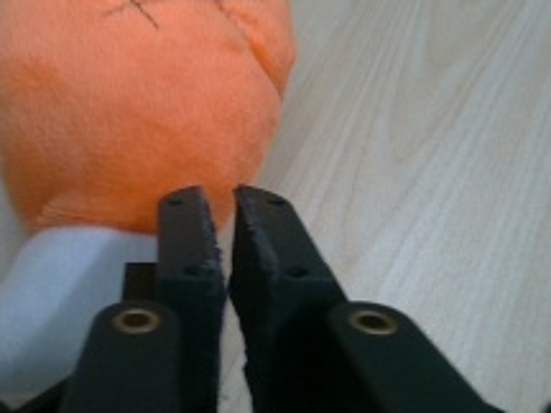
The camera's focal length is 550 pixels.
shallower of the toy located at x=133, y=52 and pixel x=258, y=309:
pixel x=258, y=309
pixel x=396, y=59 observed depth:
20.2 cm
pixel x=128, y=85 ↔ the toy located at x=133, y=52 distance:
0.8 cm
